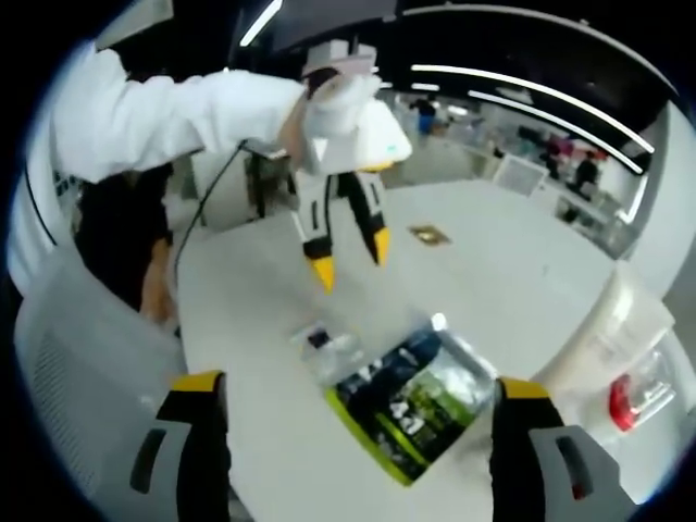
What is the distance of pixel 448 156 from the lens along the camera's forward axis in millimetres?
2290

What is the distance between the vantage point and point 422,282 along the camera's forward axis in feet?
1.061

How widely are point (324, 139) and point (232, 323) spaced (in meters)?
0.223

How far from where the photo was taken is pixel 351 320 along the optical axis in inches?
10.28

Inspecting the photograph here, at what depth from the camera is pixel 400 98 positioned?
314.2 centimetres

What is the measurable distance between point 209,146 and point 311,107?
0.414ft

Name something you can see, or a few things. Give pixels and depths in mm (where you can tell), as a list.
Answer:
- white glove (339, 96): 108 mm
- white sleeve (163, 114)

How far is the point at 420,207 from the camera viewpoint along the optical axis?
538 millimetres

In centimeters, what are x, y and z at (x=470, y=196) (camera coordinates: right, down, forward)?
(35.5, -24.5, 67.0)

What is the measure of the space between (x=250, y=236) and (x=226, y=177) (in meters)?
1.395

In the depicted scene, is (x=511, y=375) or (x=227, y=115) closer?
(x=227, y=115)

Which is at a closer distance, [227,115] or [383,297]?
[227,115]

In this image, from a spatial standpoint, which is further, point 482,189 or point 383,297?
point 482,189

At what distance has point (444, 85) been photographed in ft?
8.888

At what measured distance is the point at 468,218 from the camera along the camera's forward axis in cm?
52.5

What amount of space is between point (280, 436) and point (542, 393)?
19.3cm

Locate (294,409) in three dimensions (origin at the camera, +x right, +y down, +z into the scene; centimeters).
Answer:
(-6.1, 12.5, 17.4)

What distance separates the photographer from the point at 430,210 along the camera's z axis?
526 millimetres
